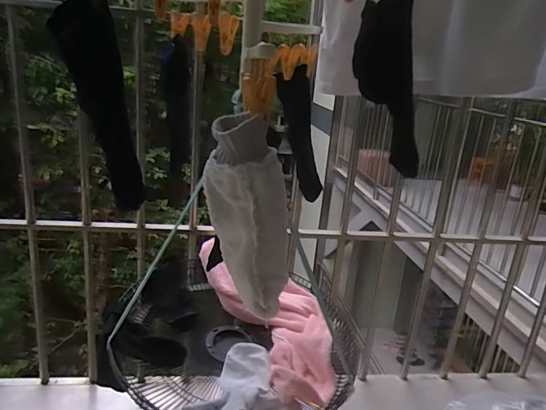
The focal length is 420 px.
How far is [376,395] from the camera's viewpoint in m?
1.104

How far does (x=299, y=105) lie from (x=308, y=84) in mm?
41

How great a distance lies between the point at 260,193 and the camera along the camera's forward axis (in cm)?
38.4

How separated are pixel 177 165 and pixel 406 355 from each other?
80.9cm

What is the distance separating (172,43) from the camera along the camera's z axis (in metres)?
0.664

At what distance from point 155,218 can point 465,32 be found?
2.227ft

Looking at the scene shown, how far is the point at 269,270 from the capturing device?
1.332 feet

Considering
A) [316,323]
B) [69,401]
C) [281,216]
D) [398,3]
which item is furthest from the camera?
[69,401]

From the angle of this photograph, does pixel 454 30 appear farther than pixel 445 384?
No

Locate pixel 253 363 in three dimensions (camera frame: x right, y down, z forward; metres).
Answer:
(-0.034, 0.246, 0.666)

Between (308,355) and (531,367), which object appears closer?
(308,355)

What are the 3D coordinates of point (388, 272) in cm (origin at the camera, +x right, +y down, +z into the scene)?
(32.0, 18.5, 120.2)

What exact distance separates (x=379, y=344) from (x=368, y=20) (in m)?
0.906

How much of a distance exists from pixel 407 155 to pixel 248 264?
29.4cm

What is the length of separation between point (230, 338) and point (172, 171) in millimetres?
330

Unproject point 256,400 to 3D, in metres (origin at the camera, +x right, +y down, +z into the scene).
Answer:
(-0.025, 0.267, 0.586)

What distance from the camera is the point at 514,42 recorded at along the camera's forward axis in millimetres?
494

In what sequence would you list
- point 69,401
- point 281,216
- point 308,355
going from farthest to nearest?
point 69,401, point 308,355, point 281,216

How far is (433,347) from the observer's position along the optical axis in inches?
46.61

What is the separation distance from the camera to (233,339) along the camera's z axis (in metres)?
0.731

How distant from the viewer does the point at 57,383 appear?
40.20 inches

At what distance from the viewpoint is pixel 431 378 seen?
1.180 m

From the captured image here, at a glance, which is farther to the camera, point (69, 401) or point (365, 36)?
point (69, 401)
